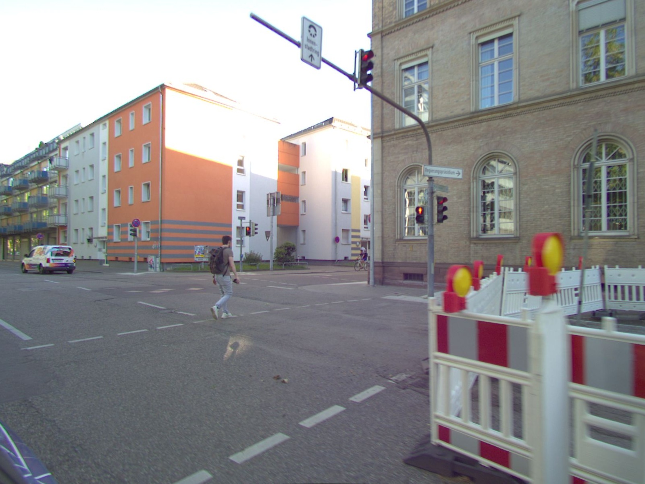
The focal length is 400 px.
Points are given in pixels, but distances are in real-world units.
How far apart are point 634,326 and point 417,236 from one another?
863 centimetres

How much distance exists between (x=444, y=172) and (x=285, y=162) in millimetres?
26676

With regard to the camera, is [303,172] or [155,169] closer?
[155,169]

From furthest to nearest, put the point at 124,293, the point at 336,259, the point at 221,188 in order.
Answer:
the point at 336,259, the point at 221,188, the point at 124,293

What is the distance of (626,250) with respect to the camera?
10836 mm

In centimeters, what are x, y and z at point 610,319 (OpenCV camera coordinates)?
(623, 162, 857)

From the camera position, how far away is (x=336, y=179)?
36.0m

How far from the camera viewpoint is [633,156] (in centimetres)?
1076

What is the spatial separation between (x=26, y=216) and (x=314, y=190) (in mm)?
39874

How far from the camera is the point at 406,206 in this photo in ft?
52.1

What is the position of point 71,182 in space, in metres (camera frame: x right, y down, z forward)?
(-24.47, -5.61, 39.72)

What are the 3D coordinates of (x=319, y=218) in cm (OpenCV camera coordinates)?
(-22, -213, 3670)

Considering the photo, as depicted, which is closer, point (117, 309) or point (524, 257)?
point (117, 309)

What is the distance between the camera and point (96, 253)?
115ft

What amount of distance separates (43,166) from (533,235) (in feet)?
174

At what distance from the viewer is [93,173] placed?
121ft

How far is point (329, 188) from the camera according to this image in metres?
35.9

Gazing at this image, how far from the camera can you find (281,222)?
3712 centimetres

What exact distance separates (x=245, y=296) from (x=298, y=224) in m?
26.1

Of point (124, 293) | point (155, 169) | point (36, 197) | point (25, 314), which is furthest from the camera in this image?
point (36, 197)

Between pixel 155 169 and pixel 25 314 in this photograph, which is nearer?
pixel 25 314

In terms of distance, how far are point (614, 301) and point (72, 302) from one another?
13.7m

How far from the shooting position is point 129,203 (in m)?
31.0
